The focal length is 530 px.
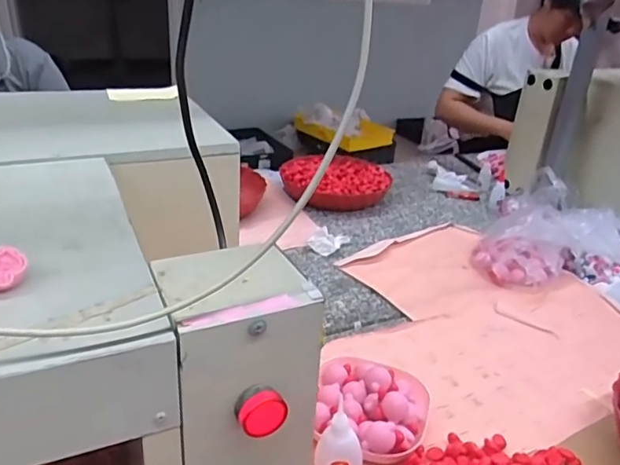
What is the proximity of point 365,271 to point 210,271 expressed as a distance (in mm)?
614

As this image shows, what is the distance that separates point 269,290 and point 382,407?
31.9cm

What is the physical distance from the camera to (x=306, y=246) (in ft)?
3.183

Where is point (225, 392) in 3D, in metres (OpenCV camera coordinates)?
(-0.048, 0.091, 0.299)

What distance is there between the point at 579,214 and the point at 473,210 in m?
0.292

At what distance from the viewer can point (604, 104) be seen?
1115mm

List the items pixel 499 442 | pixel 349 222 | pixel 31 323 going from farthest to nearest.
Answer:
pixel 349 222
pixel 499 442
pixel 31 323

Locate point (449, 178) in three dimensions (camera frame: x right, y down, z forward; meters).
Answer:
(0.358, -0.138, 1.358)

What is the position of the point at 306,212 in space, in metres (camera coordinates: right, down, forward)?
(-0.007, -0.042, 1.120)

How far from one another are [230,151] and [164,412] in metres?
0.339

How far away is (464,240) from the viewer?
3.327 feet

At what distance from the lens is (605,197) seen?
1188 mm

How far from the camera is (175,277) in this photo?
0.320m

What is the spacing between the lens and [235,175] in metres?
0.574

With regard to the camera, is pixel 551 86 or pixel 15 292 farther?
pixel 551 86

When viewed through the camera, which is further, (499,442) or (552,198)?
(552,198)

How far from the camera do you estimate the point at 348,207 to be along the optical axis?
1161mm

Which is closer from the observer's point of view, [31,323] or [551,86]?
[31,323]

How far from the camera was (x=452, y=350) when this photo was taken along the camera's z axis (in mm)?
720

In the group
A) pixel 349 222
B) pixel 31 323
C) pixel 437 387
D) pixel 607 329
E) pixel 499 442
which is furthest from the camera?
pixel 349 222

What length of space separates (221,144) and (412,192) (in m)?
0.794

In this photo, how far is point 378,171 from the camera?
1.250 meters

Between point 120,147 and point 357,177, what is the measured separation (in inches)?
24.50
